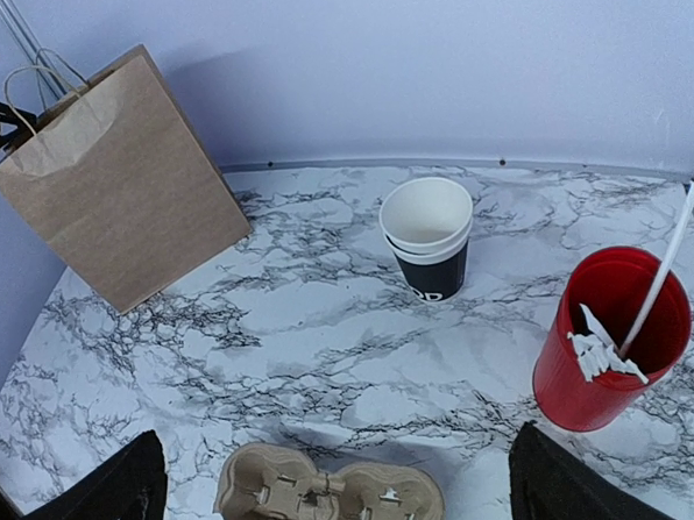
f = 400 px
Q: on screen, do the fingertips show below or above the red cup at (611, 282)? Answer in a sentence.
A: In the frame, the fingertips are below the red cup at (611, 282).
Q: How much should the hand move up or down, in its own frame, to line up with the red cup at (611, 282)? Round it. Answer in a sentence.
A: The up/down move of the end effector in its own frame that lines it up with the red cup at (611, 282) is 5 centimeters down.
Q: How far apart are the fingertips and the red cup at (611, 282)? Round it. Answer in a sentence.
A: Measured at the fingertips, my distance to the red cup at (611, 282) is 30 centimeters.
